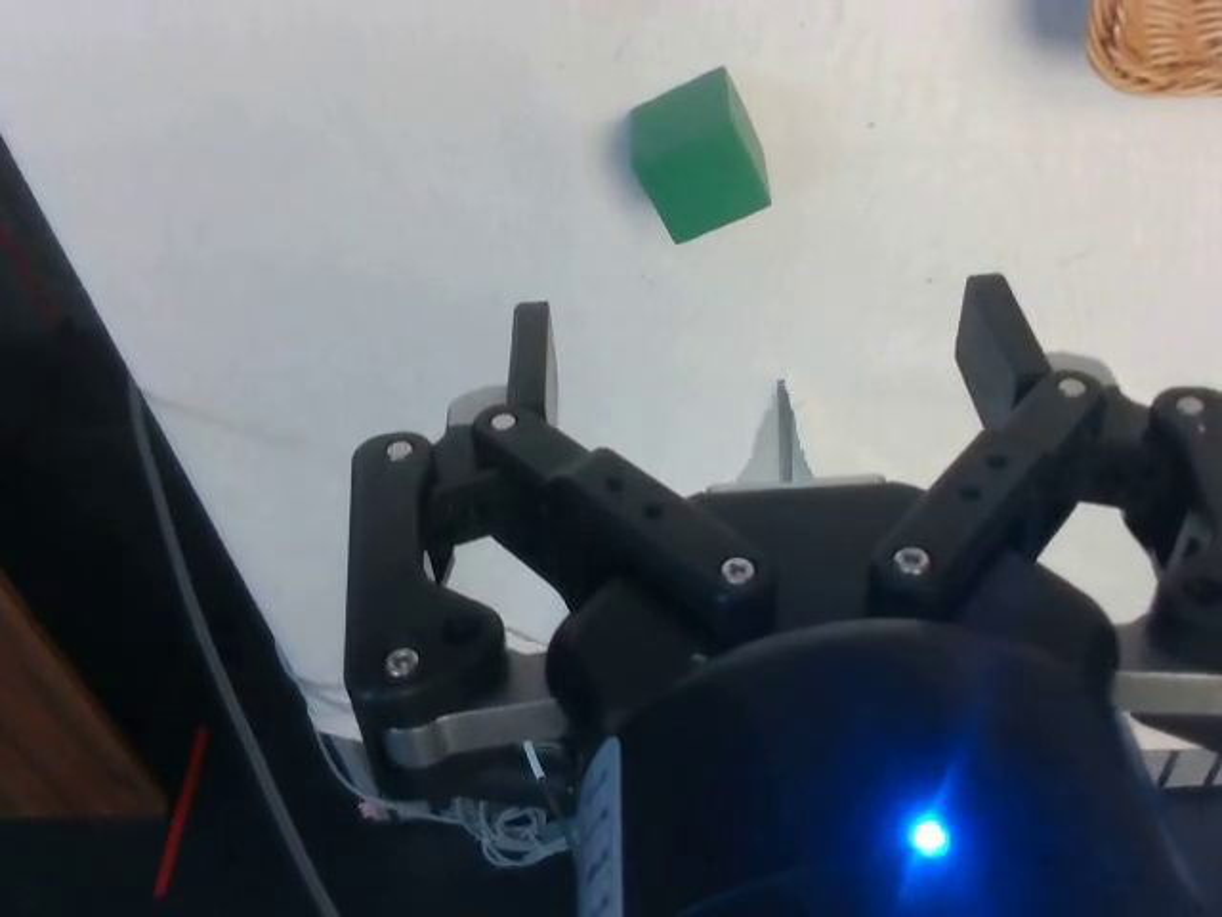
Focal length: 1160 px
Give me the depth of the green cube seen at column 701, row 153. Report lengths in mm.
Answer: About 520 mm.
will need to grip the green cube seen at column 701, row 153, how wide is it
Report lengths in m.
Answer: About 0.058 m.
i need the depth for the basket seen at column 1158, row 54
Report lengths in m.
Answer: About 0.477 m.
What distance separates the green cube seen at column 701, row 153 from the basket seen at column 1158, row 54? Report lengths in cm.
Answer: About 18.9 cm.
